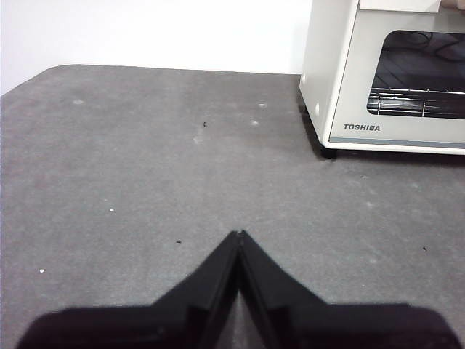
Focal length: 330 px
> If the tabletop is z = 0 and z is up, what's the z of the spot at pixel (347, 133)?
approx. 4.3 cm
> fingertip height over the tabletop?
approx. 11.6 cm
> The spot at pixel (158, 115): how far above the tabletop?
approx. 0.0 cm
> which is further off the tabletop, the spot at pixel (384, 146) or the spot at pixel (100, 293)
the spot at pixel (384, 146)
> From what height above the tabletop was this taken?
approx. 20.9 cm
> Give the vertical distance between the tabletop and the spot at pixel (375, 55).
approx. 13.0 cm
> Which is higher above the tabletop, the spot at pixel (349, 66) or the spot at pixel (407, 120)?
the spot at pixel (349, 66)
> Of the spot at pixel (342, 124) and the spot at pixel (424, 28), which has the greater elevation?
the spot at pixel (424, 28)
